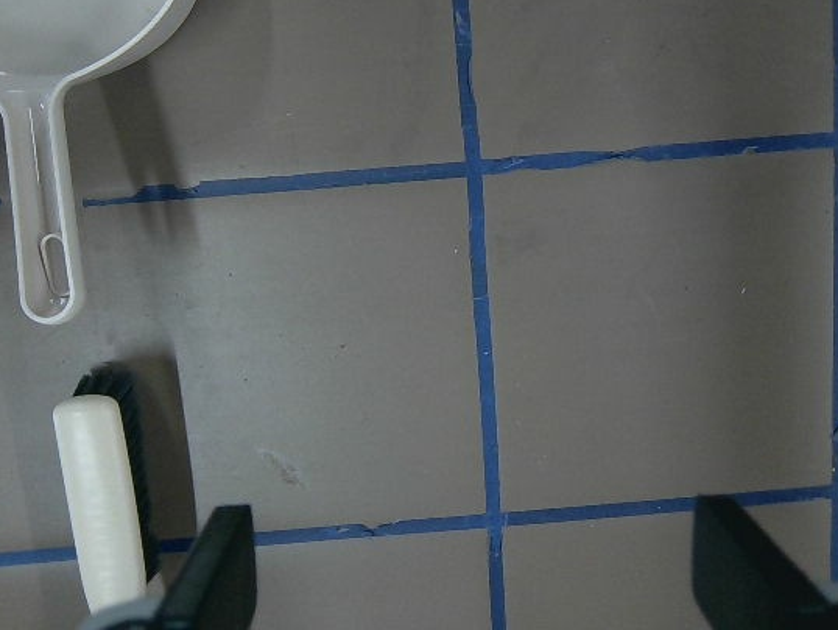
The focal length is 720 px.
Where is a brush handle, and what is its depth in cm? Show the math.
Location: (88, 420)
Edges: (69, 507), (134, 496)
Size in the image = sqrt((134 - 69)^2 + (507 - 496)^2) = 66 px
True size: about 3.9 cm
Depth = focal length * true size / size in the image = 720 * 3.9 / 66 = 42.5 cm
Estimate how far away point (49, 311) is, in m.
0.398
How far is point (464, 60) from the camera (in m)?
0.453
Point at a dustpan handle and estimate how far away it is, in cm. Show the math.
Location: (45, 233)
Edges: (29, 92), (55, 322)
Size in the image = sqrt((55 - 29)^2 + (322 - 92)^2) = 231 px
True size: about 12.6 cm
Depth = focal length * true size / size in the image = 720 * 12.6 / 231 = 39.3 cm
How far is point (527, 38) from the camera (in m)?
0.452
